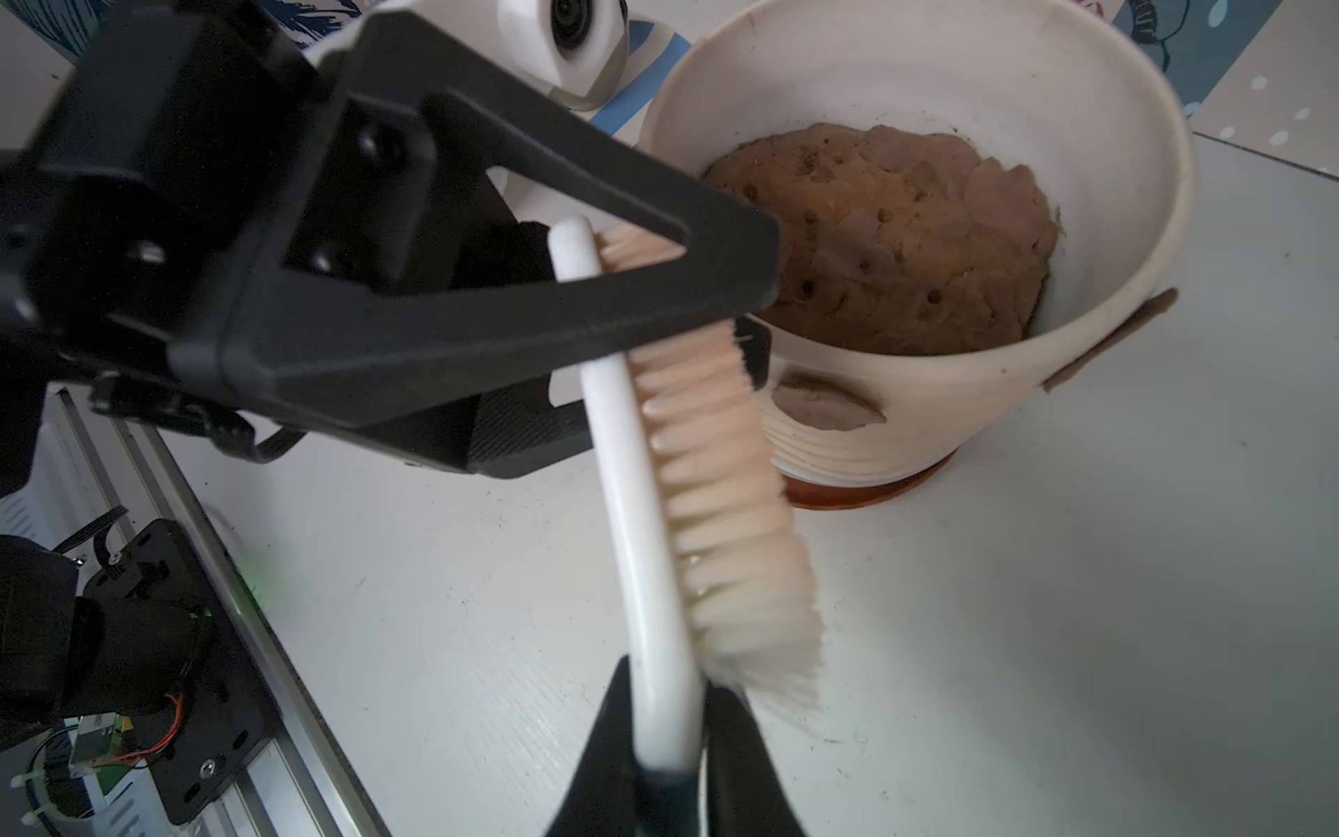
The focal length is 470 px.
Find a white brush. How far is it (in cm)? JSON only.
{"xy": [713, 556], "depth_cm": 7.2}
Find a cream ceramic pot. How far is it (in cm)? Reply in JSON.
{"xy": [1025, 74], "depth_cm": 21.6}
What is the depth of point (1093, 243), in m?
0.20
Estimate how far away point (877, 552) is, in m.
0.29
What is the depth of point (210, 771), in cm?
28.6
